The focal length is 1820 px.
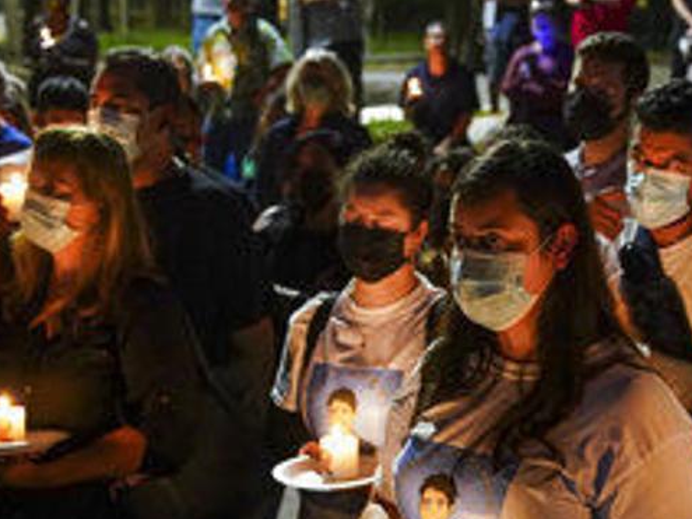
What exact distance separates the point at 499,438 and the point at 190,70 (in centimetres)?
881

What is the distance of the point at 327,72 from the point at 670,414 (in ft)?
19.3

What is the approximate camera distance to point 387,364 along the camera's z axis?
16.5ft

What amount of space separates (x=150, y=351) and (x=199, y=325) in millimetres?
936

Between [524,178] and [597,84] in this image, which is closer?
[524,178]

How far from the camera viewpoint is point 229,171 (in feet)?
46.7

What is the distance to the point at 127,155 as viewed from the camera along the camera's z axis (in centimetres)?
568

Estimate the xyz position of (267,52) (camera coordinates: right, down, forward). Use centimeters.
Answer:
(-59, -157, 1392)

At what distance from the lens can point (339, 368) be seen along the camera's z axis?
5106mm

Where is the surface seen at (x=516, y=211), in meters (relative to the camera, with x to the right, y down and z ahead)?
(0.32, -0.09, 3.45)

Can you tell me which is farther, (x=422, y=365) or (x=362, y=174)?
(x=362, y=174)

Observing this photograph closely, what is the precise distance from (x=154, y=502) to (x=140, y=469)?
0.12 m

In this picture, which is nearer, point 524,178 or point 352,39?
point 524,178

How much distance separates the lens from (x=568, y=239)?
347 cm

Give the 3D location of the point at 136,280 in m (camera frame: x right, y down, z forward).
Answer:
(-0.56, 0.06, 4.90)

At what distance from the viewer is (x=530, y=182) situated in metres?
3.46

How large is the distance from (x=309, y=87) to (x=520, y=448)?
19.1 feet

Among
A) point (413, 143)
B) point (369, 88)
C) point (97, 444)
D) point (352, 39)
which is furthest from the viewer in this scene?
point (369, 88)

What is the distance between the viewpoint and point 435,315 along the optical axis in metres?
4.55

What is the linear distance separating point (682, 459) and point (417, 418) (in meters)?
0.57

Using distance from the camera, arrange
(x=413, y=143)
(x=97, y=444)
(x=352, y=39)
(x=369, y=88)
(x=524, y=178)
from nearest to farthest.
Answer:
(x=524, y=178) < (x=97, y=444) < (x=413, y=143) < (x=352, y=39) < (x=369, y=88)

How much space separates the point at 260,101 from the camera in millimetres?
13947

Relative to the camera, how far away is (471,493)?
3389mm
